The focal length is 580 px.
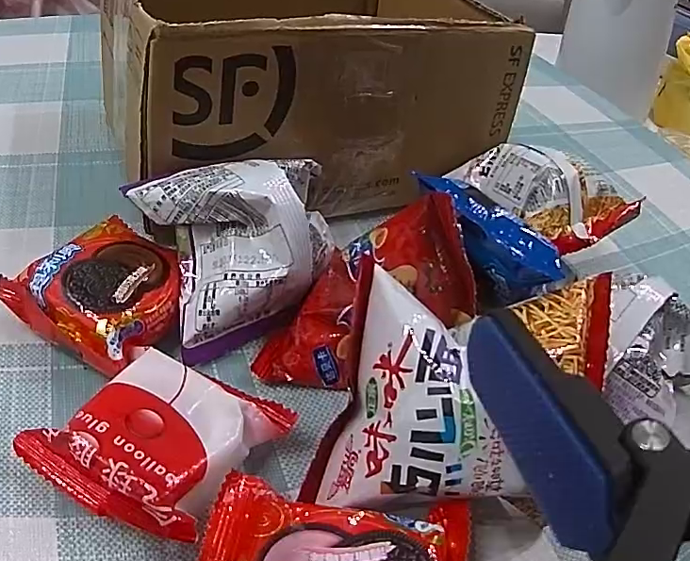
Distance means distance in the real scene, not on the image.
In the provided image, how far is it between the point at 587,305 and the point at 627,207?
12.1cm

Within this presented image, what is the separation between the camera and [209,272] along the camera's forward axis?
263 mm

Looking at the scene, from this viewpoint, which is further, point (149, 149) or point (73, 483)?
point (149, 149)

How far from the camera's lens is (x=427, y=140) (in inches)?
13.76

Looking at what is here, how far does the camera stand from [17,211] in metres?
0.315

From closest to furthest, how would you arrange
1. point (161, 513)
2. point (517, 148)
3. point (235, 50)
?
point (161, 513) → point (235, 50) → point (517, 148)

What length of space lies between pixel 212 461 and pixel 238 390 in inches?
1.64

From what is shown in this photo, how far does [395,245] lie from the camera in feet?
0.811

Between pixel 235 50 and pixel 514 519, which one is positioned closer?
pixel 514 519

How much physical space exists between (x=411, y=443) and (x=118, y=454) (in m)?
0.102

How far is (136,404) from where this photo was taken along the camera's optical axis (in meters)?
0.207

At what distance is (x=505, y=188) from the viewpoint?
33.8cm

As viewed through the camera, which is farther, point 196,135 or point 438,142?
point 438,142

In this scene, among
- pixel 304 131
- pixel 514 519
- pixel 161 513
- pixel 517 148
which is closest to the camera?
pixel 161 513

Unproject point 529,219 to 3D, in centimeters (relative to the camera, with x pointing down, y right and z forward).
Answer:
(-3.0, 10.6, 32.0)

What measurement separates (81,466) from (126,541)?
1.40 inches

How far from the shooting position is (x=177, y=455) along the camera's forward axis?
0.649 ft

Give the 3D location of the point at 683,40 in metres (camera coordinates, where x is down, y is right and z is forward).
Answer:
(-0.394, 0.670, 0.901)

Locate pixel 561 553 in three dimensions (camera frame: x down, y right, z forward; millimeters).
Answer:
(123, 98, 221)

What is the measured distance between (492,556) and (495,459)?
0.183 feet

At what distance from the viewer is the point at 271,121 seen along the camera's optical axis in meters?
0.294

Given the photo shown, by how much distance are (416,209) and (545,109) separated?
0.402m

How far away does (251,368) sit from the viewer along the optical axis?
0.876 ft
